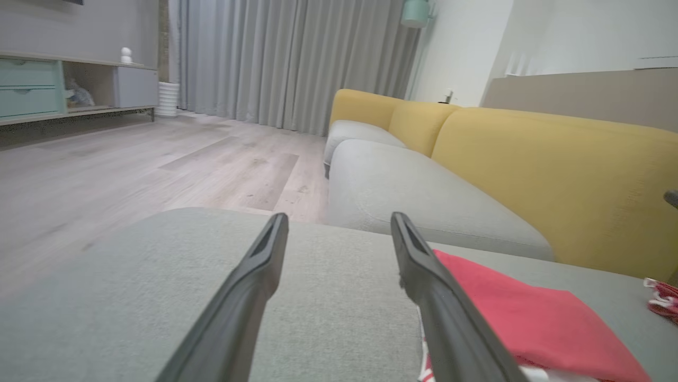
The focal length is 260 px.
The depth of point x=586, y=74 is 101cm.
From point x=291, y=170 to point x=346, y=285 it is 168cm.
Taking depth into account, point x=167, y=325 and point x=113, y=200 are 116cm apart.
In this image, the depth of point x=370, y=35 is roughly 325cm.
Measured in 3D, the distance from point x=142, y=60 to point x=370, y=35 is 258cm.
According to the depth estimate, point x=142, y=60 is 254cm from the camera.
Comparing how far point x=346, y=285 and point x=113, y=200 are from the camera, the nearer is point x=346, y=285.
